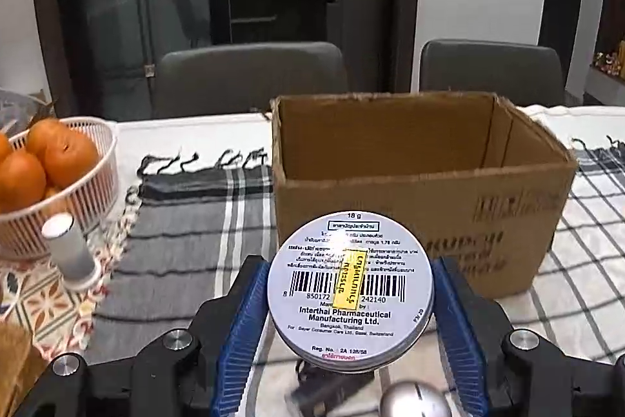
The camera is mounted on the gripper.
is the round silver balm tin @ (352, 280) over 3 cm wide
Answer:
yes
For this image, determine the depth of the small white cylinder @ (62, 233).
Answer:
30 cm
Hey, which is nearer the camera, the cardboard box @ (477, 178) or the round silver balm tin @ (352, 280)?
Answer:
the round silver balm tin
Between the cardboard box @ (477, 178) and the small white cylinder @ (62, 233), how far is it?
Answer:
37 cm
